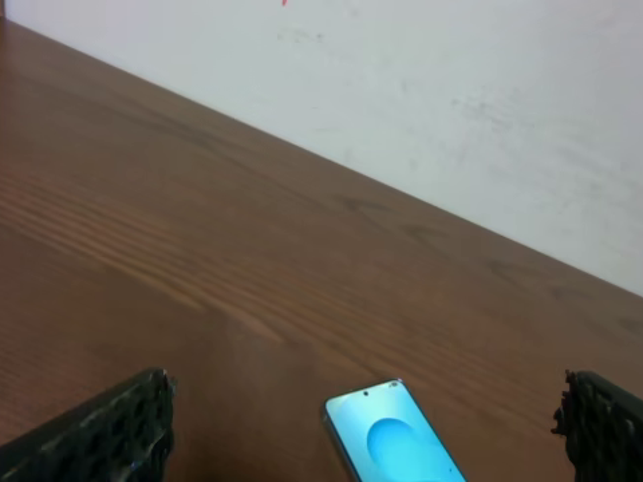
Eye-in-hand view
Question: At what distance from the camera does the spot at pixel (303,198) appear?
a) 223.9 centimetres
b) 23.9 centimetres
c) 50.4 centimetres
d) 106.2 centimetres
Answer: c

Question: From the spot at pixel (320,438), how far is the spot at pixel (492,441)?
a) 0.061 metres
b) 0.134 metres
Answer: b

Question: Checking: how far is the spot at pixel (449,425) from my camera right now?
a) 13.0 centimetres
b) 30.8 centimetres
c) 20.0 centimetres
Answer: b

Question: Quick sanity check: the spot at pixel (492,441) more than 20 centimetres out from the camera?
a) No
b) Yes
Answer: b

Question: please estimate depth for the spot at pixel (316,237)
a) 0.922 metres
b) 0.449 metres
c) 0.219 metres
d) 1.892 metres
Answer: b

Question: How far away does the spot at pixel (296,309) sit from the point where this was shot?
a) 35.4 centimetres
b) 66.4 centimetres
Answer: a

